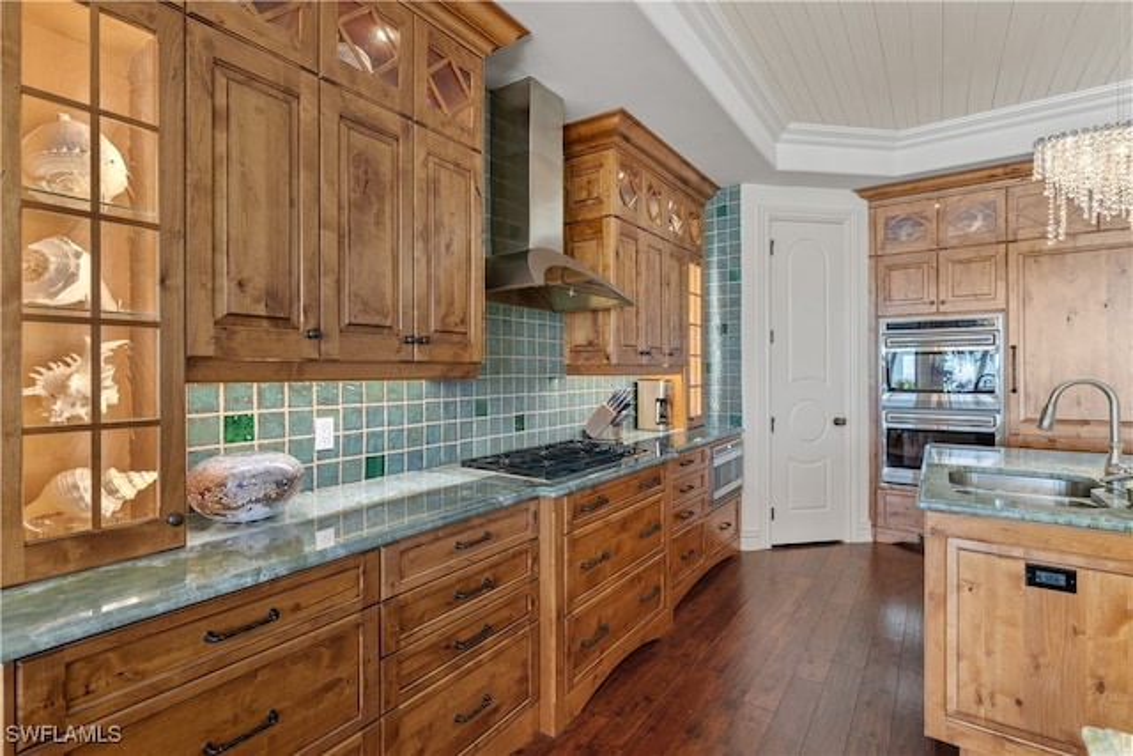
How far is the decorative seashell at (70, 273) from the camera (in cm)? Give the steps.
Edge pixels: (24, 302), (116, 302)
Actual size: about 19.1 cm
Size in the image = 116 - 24 = 92 px
Focal length: about 560 px
Depth = focal length * actual size / size in the image = 560 * 19.1 / 92 = 116.3 cm
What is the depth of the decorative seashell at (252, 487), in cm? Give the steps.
Edge pixels: (186, 486), (302, 483)
Actual size: about 30.9 cm
Size in the image = sqrt((302 - 186)^2 + (486 - 483)^2) = 116 px
Depth = focal length * actual size / size in the image = 560 * 30.9 / 116 = 149.2 cm
